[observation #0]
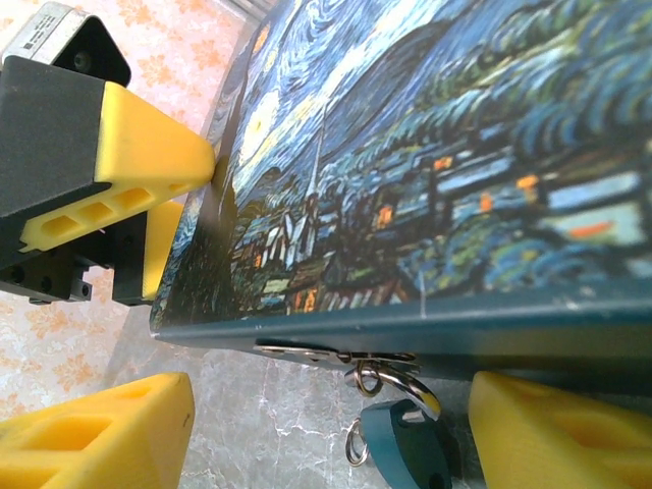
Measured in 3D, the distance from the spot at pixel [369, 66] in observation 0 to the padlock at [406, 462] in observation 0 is 9.0 cm.
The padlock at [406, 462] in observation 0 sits 9.8 cm from the camera.
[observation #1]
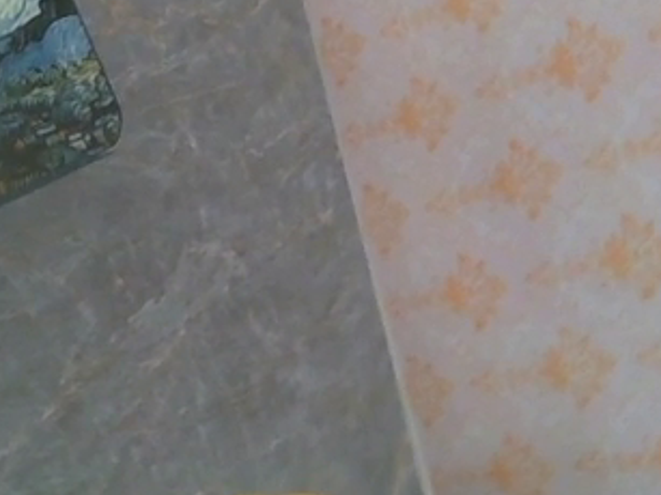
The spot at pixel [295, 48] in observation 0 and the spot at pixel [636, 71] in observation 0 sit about 9.4 cm from each other.
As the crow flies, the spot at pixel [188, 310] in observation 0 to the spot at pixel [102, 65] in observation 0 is 15.6 cm.
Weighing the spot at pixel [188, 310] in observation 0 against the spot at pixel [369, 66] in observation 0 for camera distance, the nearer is the spot at pixel [369, 66] in observation 0.
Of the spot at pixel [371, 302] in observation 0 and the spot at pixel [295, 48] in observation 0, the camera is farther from the spot at pixel [295, 48] in observation 0.
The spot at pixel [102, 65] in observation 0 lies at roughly 19.4 cm from the camera.
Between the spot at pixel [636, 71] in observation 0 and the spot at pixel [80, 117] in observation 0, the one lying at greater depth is the spot at pixel [80, 117] in observation 0.
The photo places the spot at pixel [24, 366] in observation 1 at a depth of 33.1 cm.
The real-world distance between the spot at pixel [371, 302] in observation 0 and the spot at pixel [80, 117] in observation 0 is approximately 11.5 cm.
